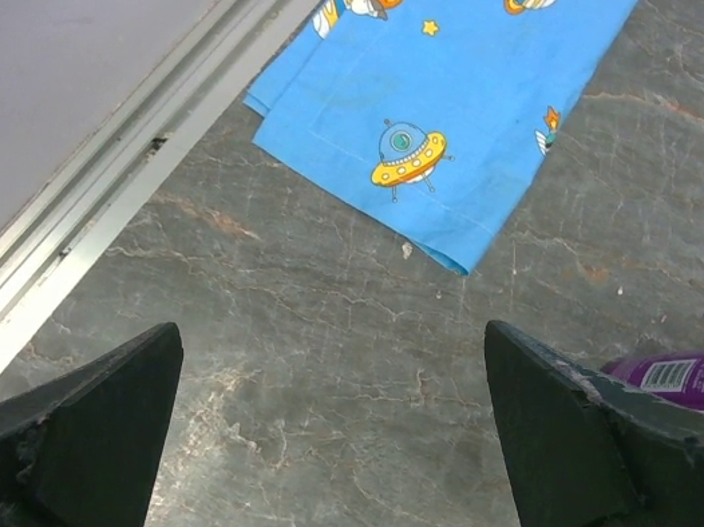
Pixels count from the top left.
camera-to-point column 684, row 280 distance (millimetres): 352
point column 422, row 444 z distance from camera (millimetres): 302
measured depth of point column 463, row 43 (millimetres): 359
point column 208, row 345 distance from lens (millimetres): 298
